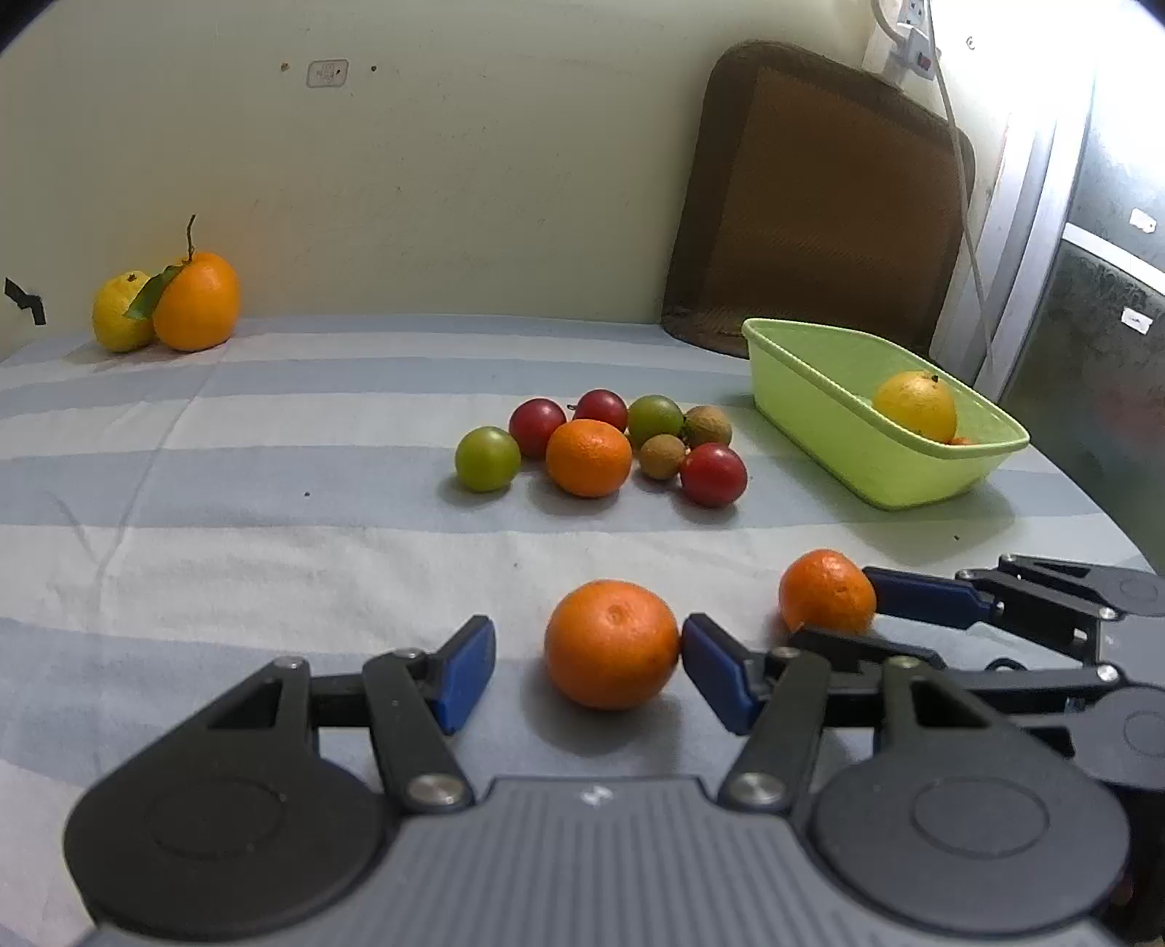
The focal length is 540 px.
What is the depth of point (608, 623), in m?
0.138
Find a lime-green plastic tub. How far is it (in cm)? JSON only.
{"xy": [815, 376], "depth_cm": 27.2}
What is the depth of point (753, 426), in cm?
33.0
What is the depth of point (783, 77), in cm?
34.6
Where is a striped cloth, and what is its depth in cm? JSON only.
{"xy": [208, 514], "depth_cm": 19.1}
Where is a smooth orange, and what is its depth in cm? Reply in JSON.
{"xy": [588, 455], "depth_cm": 22.9}
